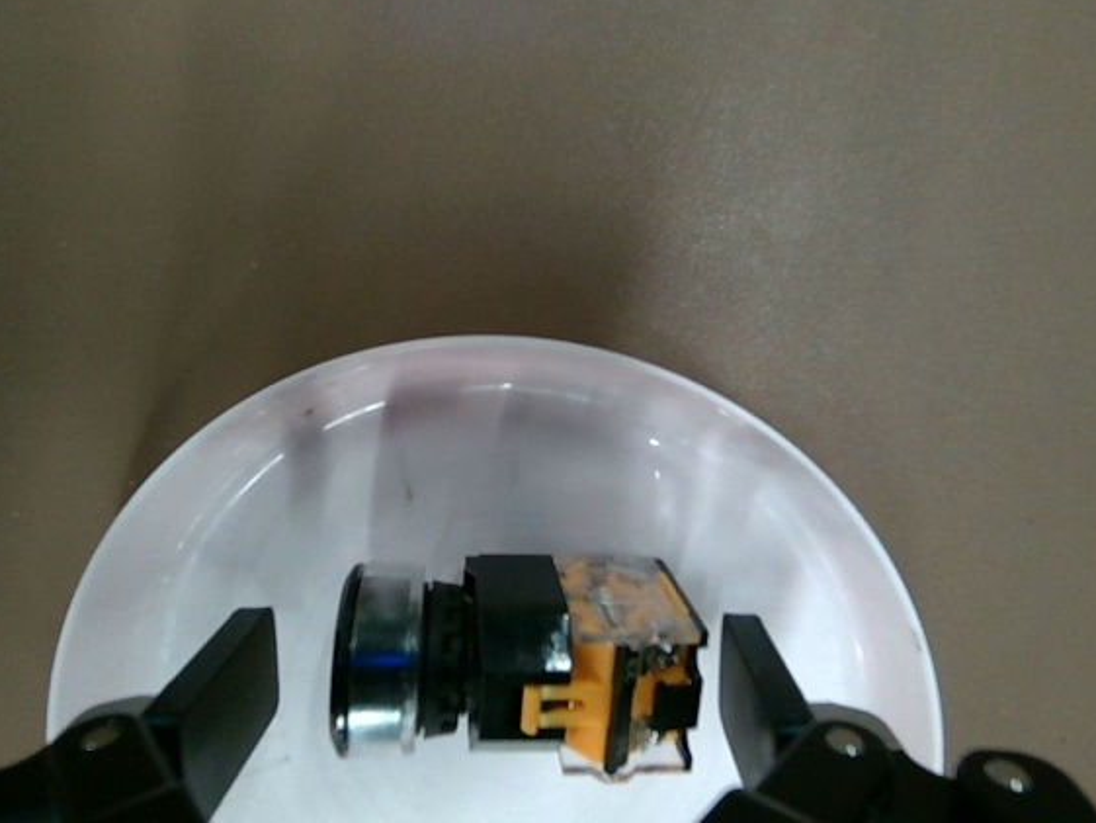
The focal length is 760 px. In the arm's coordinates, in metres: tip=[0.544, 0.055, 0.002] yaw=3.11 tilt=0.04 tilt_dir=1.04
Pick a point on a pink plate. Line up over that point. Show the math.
Pink plate: at (512, 403)
Going straight down, the gripper lands at: (505, 632)
Offset right in the image ~ 0.002 m
Offset up in the image ~ 0.051 m
Image right, in the arm's axes = (cos(yaw), sin(yaw)) = (cos(3.11), sin(3.11)) = (-1.000, 0.032)
Image up, in the arm's axes = (-sin(yaw), cos(yaw)) = (-0.032, -1.000)
Move = offset right * image right + offset up * image up = 0.002 * (-1.000, 0.032) + 0.051 * (-0.032, -1.000) = (-0.004, -0.051) m
Target = tip + move = (0.544, 0.055) + (-0.004, -0.051) = (0.540, 0.004) m
Distance to move = sqrt((-0.004)**2 + (-0.051)**2) = 0.051 m
Lined up to begin with (within 0.02 m)? 0.051 >= 0.02, so no
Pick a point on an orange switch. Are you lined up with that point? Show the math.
Orange switch: at (581, 669)
Going straight down, the gripper lands at: (505, 632)
Offset right in the image ~ 0.015 m
Offset up in the image ~ 0.009 m (measured parallel to the ground, though from here the point appears below the landing spot)
Image right, in the arm's axes = (cos(yaw), sin(yaw)) = (cos(3.11), sin(3.11)) = (-1.000, 0.032)
Image up, in the arm's axes = (-sin(yaw), cos(yaw)) = (-0.032, -1.000)
Move = offset right * image right + offset up * image up = 0.015 * (-1.000, 0.032) + 0.009 * (-0.032, -1.000) = (-0.015, -0.009) m
Target = tip + move = (0.544, 0.055) + (-0.015, -0.009) = (0.529, 0.046) m
Distance to move = sqrt((-0.015)**2 + (-0.009)**2) = 0.017 m
Lined up (within 0.02 m)? 0.017 < 0.02, so yes
